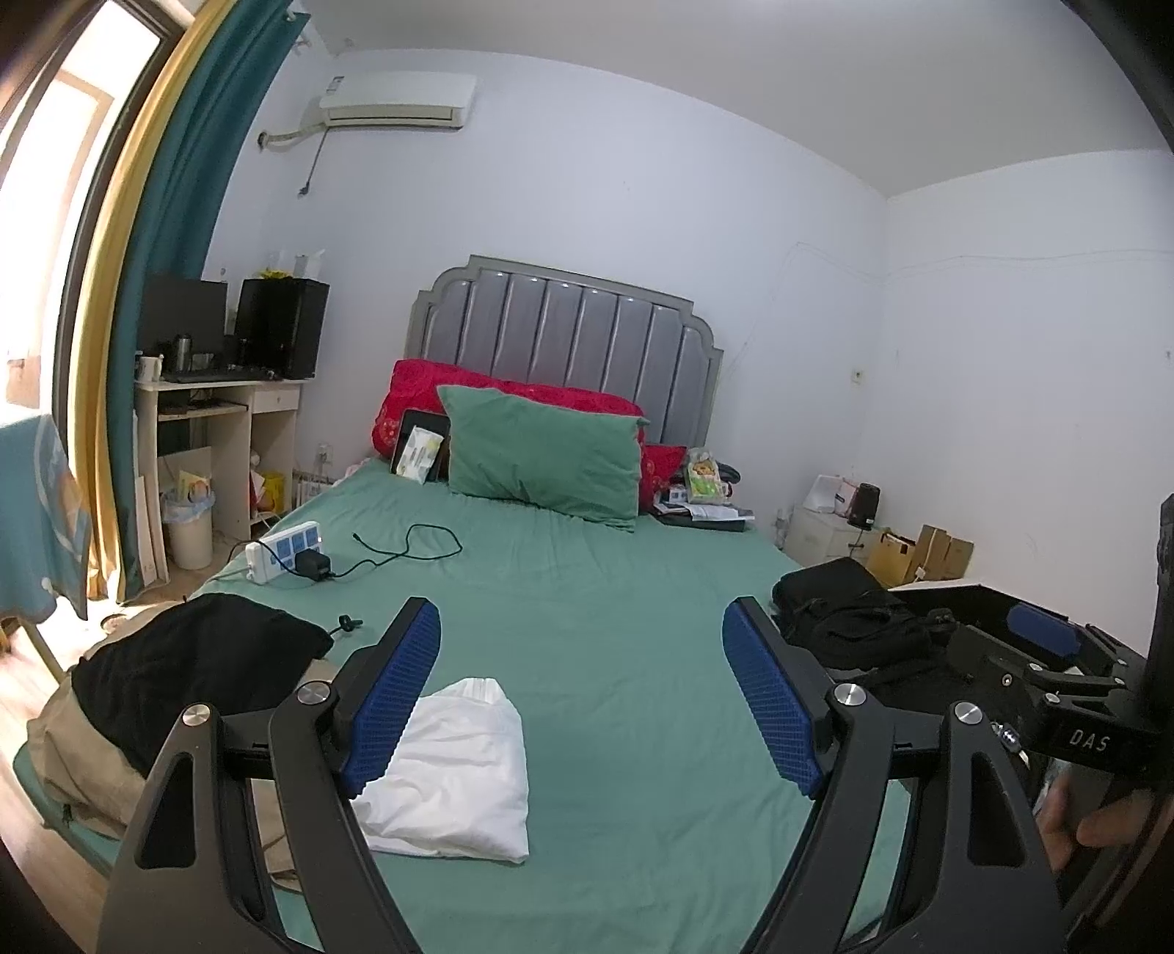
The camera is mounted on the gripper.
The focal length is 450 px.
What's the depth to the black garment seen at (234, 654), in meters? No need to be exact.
0.35 m

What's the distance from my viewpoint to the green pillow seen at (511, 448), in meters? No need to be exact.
1.40 m

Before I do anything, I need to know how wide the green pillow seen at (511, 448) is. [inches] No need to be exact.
12 in

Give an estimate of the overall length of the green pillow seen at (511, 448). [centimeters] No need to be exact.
62 cm

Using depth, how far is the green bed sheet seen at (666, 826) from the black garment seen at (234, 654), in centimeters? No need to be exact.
50 cm

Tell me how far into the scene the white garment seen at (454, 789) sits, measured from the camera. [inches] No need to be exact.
14 in

